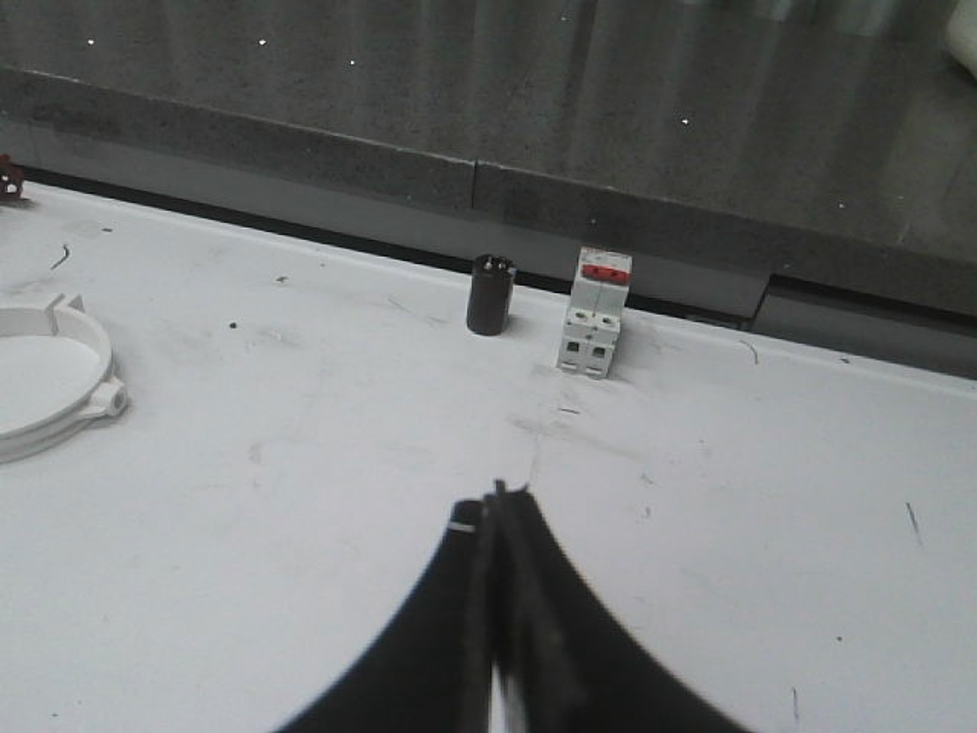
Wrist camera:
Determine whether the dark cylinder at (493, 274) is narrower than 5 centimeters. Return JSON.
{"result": true}

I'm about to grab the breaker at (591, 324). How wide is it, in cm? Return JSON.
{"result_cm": 3.4}

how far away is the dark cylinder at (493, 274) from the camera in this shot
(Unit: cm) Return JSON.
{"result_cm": 51.4}

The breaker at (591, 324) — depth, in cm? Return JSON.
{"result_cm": 48.9}

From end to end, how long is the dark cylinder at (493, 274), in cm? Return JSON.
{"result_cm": 5.6}

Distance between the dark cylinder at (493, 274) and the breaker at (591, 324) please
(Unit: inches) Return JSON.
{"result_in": 3.0}

